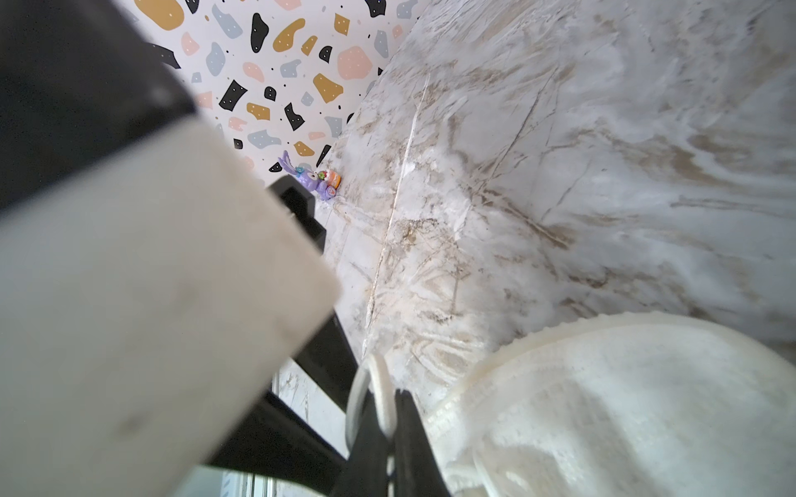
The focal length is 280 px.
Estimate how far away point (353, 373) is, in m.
0.097
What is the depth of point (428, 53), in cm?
37.5
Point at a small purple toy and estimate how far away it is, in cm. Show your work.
Pixel: (324, 182)
Endpoints: (279, 164), (335, 189)
Size in pixels = √((335 − 279)² + (189 − 164)²) = 61 px
True size ≈ 8.4 cm
Depth = focal length × true size / size in pixels = 280 × 8.4 / 61 = 38.6 cm
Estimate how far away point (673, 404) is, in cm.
8.9
